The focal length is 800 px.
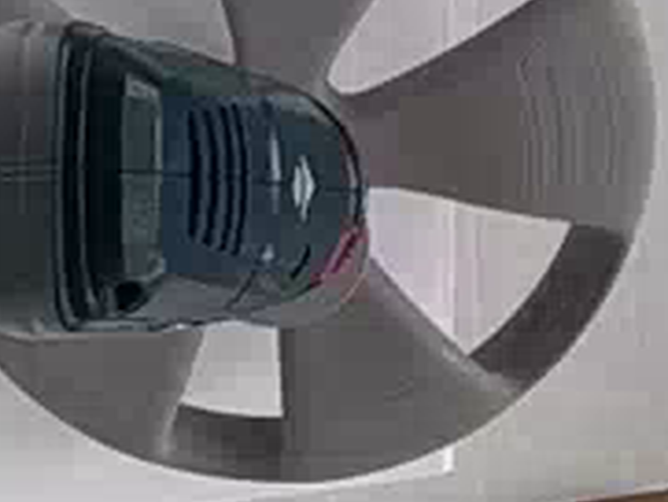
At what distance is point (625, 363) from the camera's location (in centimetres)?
127.2

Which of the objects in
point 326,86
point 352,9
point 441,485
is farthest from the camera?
point 441,485

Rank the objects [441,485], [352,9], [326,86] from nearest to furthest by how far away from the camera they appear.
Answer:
[352,9]
[326,86]
[441,485]

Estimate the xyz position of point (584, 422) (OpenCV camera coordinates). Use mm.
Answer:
(379, 260, 1302)

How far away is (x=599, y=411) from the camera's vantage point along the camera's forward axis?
1.30 m

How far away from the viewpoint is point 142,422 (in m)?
0.35

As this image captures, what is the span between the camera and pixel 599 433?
131.9 cm

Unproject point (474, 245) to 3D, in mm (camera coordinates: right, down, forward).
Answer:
(186, -10, 1116)

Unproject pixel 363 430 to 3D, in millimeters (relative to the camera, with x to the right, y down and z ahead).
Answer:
(11, 76, 351)

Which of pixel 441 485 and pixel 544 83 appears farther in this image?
pixel 441 485

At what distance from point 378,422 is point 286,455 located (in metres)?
0.05

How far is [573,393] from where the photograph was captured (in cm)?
127.3

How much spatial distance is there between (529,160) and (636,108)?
41 millimetres

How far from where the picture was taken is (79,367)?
0.34m

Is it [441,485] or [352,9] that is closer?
[352,9]

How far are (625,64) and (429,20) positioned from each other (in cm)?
12.6

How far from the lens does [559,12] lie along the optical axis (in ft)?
0.93

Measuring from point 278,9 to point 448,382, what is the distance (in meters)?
0.17

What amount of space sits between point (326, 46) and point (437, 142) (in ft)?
0.19

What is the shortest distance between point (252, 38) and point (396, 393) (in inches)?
6.20

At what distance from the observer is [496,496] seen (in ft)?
4.34

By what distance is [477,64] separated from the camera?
29.3 centimetres
